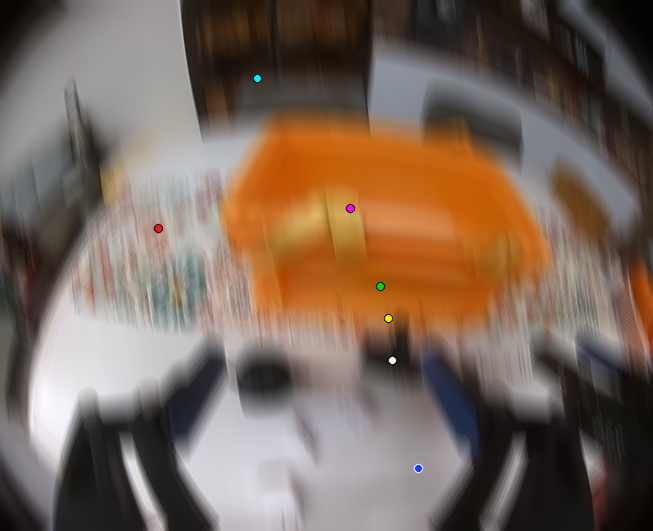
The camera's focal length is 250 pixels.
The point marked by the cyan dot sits 37.6 in from the camera.
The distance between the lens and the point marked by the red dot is 14.3 in.
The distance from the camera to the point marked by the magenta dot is 6.1 in.
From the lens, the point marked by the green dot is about 9.3 in away.
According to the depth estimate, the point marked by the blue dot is 7.4 in from the camera.
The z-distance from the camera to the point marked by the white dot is 8.7 in.
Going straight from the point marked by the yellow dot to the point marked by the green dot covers 2.0 in.
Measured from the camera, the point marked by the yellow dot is 10.6 in away.
